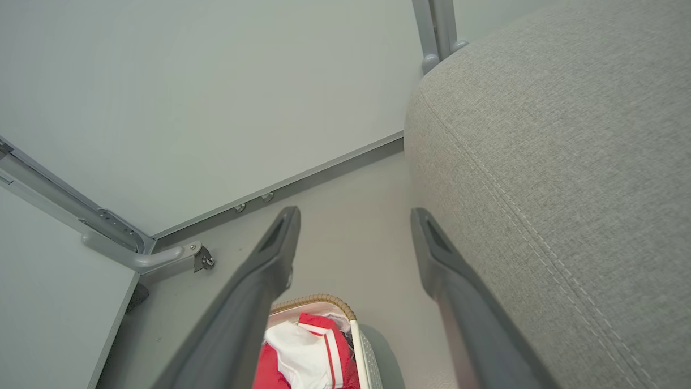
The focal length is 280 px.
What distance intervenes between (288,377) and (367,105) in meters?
0.560

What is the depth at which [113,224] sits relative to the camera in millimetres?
792

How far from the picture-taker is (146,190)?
0.745m

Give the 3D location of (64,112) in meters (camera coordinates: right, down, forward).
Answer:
(-0.615, -0.180, 0.575)

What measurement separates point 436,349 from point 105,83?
0.807m

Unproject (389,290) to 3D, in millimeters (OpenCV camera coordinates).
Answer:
(84, 186, 540)

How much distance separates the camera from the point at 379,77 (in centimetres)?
62.4

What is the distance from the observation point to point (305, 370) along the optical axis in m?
0.340

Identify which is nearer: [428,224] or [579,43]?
[428,224]

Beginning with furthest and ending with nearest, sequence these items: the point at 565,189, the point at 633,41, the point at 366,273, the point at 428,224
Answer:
1. the point at 366,273
2. the point at 633,41
3. the point at 565,189
4. the point at 428,224

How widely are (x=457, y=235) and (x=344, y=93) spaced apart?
0.475 metres

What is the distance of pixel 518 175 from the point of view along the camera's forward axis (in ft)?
0.689

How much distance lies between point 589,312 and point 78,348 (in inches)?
34.43

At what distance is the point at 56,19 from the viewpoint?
1.507 ft

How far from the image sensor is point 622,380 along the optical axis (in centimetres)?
13.0

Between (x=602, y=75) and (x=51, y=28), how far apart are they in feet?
2.662

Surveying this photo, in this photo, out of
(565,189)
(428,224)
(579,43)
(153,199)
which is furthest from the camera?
(153,199)

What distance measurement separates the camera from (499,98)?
256mm

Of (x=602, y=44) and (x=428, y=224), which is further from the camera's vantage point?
(x=602, y=44)

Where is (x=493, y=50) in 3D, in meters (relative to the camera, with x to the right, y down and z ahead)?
(0.166, -0.162, 0.306)

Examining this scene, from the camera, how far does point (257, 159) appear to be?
2.386ft

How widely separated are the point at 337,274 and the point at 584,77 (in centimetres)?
52.1

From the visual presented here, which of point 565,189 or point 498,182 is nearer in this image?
point 565,189
